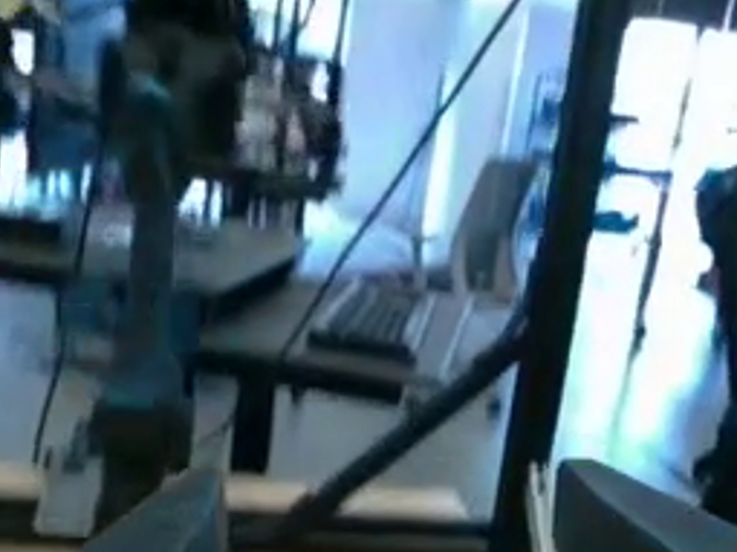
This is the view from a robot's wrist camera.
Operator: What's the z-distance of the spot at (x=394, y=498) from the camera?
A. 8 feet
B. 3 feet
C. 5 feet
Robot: B
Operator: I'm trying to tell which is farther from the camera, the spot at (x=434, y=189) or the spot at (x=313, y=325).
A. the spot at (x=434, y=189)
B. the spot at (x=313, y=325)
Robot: A
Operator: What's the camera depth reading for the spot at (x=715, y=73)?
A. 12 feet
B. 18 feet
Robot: B
